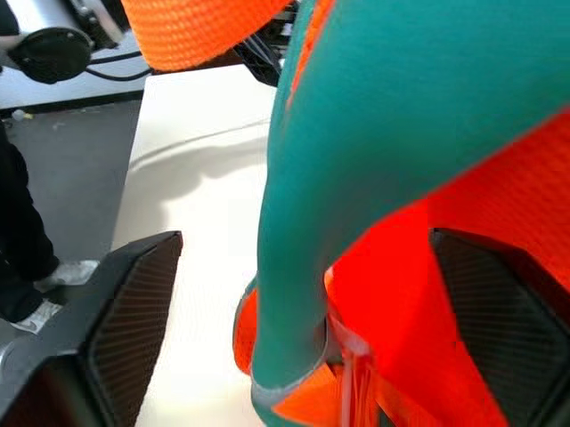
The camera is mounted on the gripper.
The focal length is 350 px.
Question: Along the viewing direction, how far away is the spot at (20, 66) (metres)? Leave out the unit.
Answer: 0.282

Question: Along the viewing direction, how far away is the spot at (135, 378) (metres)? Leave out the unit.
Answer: 0.070

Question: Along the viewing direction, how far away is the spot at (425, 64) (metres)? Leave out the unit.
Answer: 0.058

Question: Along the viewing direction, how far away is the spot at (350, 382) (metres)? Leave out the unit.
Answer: 0.112

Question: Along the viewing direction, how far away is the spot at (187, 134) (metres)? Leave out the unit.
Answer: 0.440

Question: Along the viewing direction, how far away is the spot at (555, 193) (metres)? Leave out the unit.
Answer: 0.076

